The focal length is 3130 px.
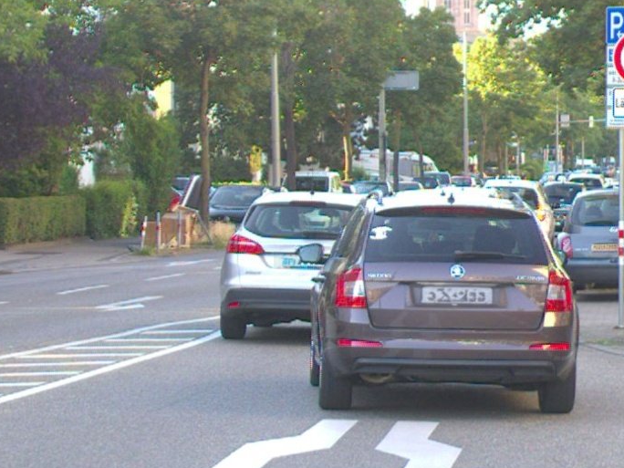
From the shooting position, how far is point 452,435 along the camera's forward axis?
64.3 ft

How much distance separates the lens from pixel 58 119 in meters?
71.1

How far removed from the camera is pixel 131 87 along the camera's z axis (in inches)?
2793

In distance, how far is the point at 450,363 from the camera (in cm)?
1985

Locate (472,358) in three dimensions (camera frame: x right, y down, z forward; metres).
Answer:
(1.02, 0.79, 19.87)

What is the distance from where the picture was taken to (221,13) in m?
75.9

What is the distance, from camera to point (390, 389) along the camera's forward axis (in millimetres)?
20260

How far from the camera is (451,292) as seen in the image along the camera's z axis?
19896mm

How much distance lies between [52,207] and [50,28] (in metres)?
6.10

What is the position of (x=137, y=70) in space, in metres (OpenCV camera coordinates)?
(-3.95, -3.68, 71.16)

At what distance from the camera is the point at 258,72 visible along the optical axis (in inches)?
3098

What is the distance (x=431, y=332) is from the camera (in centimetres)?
1996

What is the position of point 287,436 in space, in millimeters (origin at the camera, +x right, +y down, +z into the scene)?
(-151, 1239, 19331)
